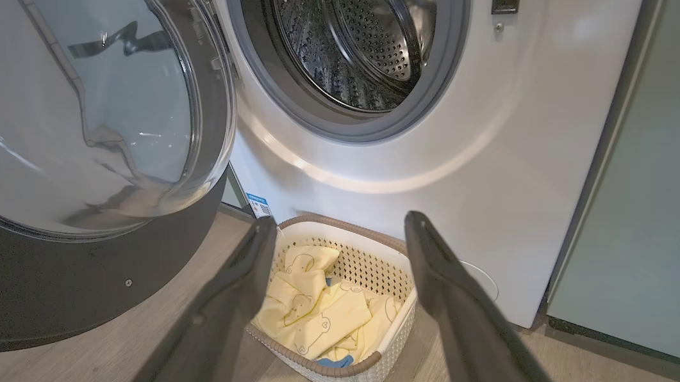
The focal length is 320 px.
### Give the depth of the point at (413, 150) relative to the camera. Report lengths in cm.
40.8 cm

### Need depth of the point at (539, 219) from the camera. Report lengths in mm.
352 mm

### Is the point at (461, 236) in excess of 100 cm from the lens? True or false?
False

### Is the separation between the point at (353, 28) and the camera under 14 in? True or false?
False

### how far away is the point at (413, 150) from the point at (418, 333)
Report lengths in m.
0.321 m

